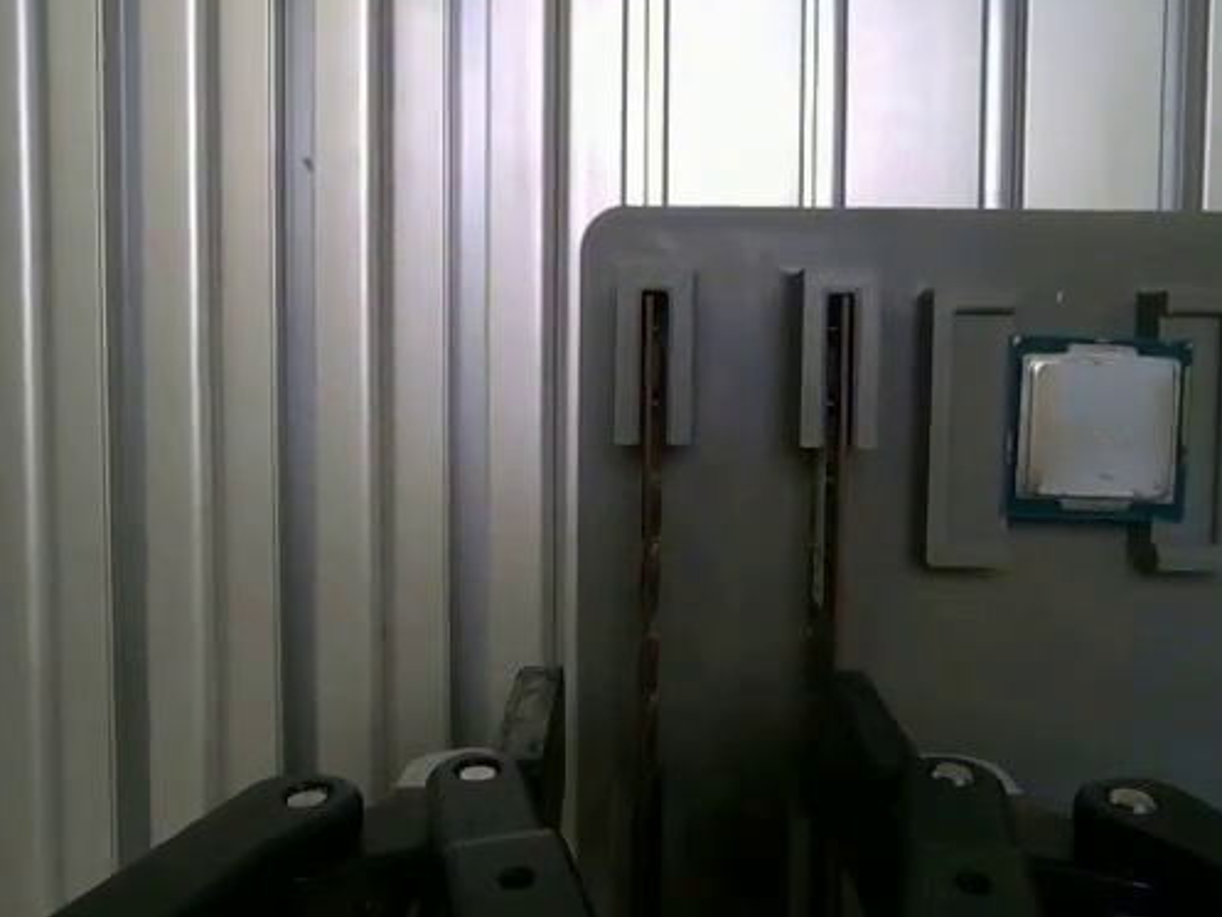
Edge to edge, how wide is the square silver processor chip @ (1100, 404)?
To grasp the square silver processor chip @ (1100, 404), the gripper must open about 1.3 in.
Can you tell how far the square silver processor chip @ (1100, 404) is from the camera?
In this image, the depth of the square silver processor chip @ (1100, 404) is roughly 7.7 in.
